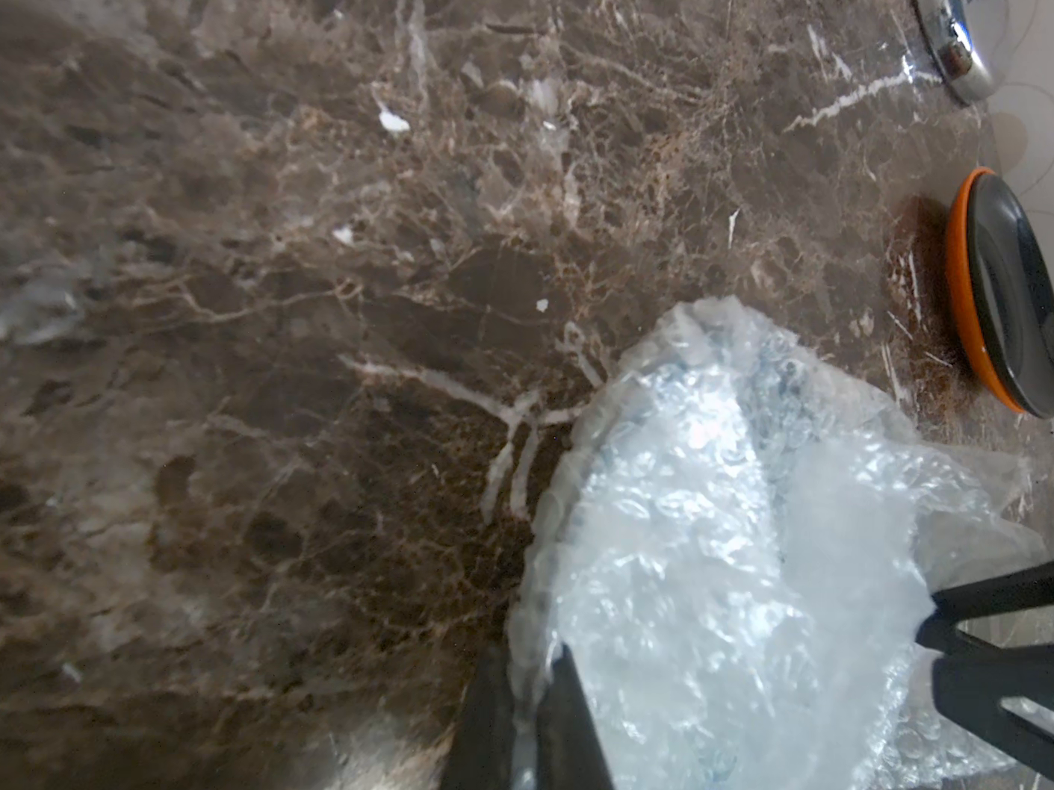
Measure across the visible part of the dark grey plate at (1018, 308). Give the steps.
Actual size: about 14.1 cm
Edge pixels: (970, 174), (1030, 415)
Apparent size = sqrt((1030 - 970)^2 + (415 - 174)^2) = 248 px
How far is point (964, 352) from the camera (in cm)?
32.2
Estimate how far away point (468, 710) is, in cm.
7.6
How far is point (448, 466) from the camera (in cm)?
12.0
